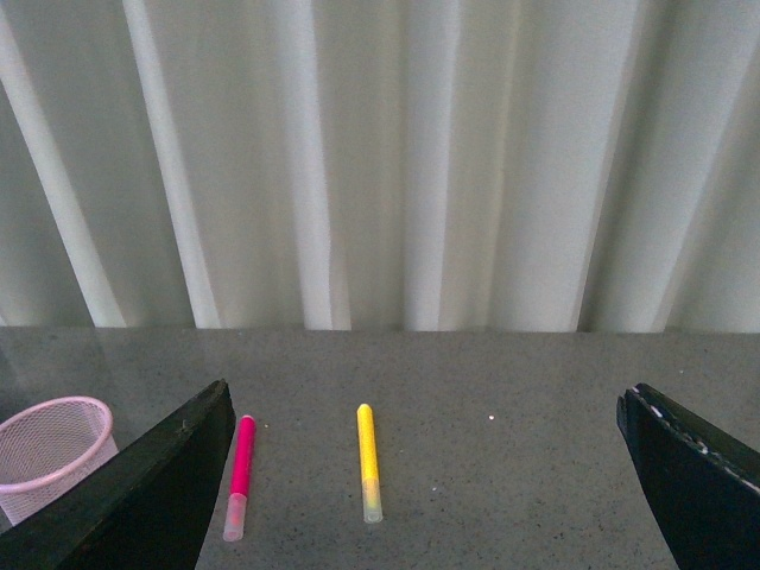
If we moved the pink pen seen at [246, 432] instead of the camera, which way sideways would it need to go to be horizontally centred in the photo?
Right
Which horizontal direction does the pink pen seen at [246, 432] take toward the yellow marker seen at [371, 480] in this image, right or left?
Right
